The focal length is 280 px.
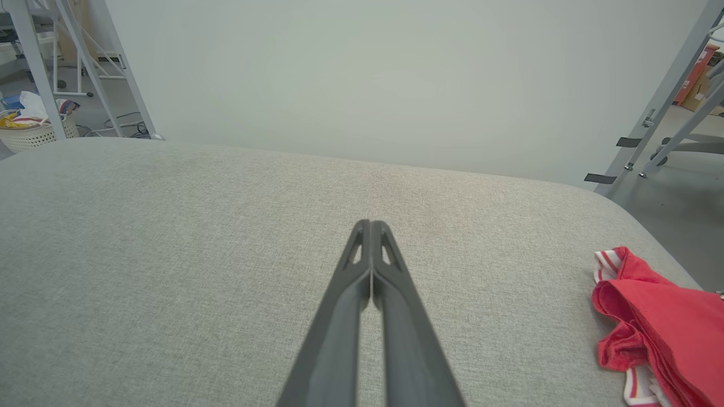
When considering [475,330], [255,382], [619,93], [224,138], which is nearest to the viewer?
[255,382]

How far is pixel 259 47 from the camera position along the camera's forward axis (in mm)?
589

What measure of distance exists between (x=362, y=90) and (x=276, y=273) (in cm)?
46.5

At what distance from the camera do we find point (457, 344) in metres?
0.223

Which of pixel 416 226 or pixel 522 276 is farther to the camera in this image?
pixel 416 226

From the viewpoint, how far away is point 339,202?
36.0 centimetres

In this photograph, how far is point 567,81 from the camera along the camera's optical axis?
51.9cm

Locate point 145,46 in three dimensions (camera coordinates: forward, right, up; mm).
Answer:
(642, -517, 370)

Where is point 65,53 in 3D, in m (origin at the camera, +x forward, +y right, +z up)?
(2.040, -2.329, 1.155)

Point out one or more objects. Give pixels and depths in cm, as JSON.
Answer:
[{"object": "garment", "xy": [662, 316], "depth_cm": 21.6}]

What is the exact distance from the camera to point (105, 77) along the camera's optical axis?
7.075ft

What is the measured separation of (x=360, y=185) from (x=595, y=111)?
518mm

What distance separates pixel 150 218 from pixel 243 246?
12.8cm

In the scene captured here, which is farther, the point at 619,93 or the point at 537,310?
the point at 619,93

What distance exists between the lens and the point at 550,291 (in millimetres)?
268

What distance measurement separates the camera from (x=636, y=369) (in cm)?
20.9

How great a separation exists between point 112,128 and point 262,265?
174.5 cm

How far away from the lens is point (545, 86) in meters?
0.532
